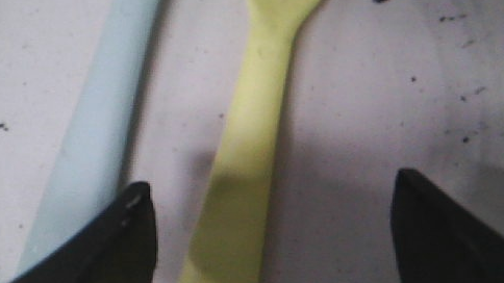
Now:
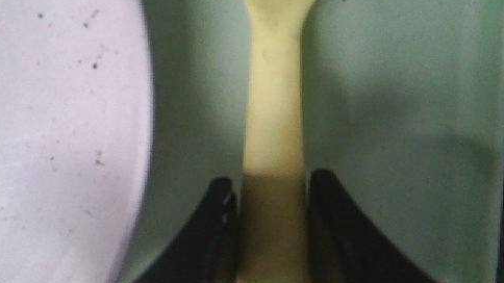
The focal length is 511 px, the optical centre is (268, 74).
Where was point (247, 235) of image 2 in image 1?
on the gripper
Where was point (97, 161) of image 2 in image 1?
hidden
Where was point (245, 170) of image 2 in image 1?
moved
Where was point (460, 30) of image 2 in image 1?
out of view
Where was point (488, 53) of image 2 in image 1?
out of view
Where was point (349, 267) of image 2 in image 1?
on the gripper
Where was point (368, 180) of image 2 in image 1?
out of view
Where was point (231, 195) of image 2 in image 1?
on the gripper
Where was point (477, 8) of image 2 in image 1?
out of view
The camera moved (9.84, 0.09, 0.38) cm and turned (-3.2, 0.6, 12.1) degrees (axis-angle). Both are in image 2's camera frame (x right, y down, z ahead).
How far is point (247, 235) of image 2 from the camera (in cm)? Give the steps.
Same point in image 1: it moves with the camera, so can't triangulate
Depth: about 10.5 cm
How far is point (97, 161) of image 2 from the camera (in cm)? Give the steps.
Same point in image 1: hidden, so can't triangulate
Depth: about 13.4 cm
